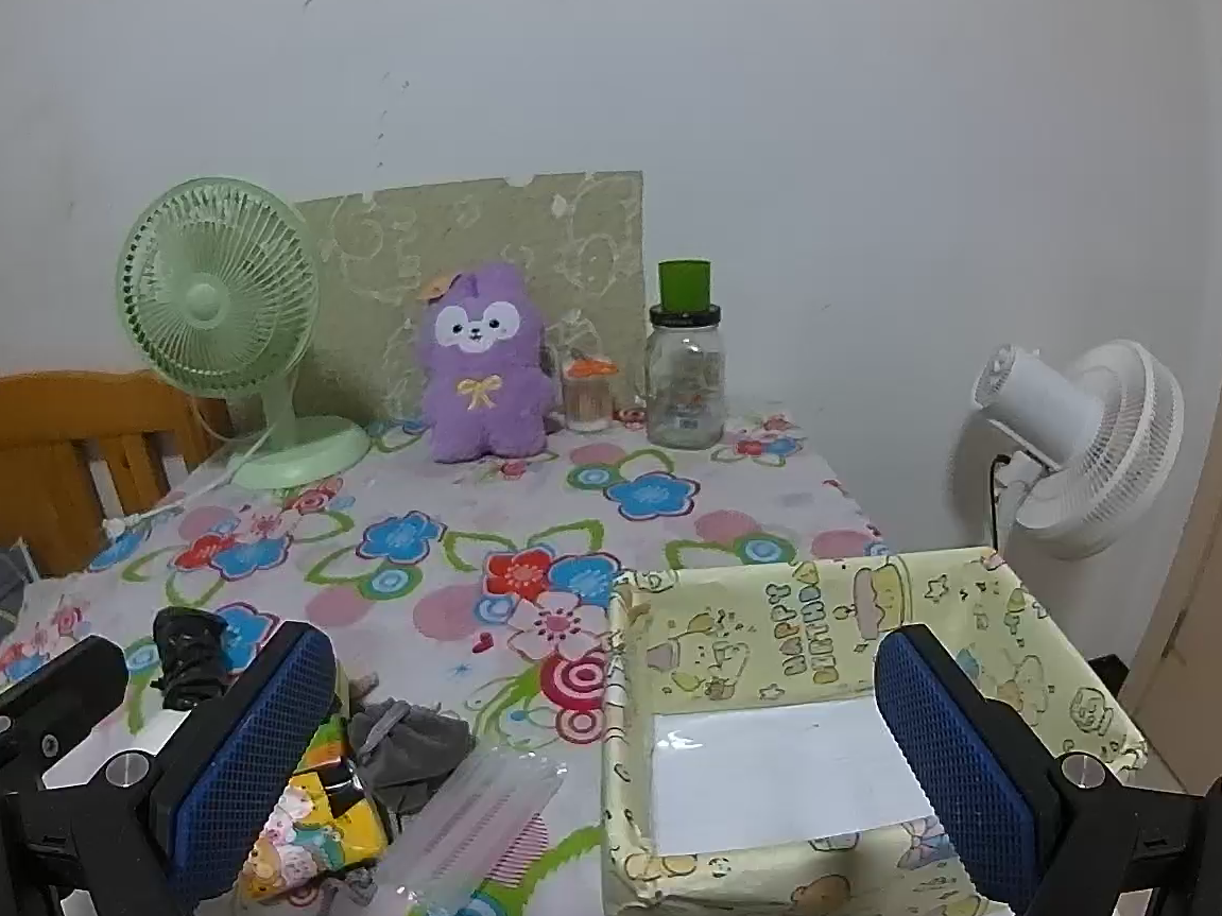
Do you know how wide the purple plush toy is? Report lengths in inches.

5 inches

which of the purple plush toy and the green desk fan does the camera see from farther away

the purple plush toy

